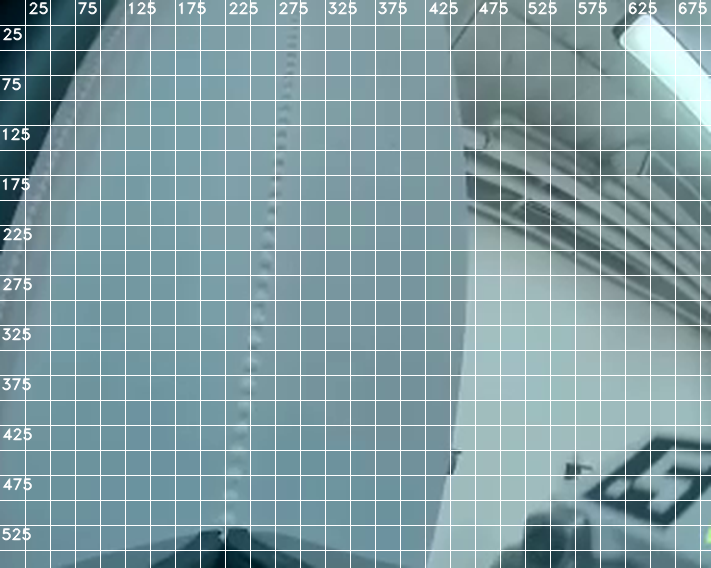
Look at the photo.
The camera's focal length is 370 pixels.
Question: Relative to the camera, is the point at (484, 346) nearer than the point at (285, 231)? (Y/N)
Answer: N

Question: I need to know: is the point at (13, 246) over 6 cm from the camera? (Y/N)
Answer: Y

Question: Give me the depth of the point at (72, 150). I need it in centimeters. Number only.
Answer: 14.6

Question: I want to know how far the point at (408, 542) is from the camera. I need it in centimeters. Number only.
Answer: 15.4

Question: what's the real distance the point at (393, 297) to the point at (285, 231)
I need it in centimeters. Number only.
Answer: 6.0

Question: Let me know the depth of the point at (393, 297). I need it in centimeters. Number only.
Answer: 18.6

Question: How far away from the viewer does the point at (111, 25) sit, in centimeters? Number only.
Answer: 18.2

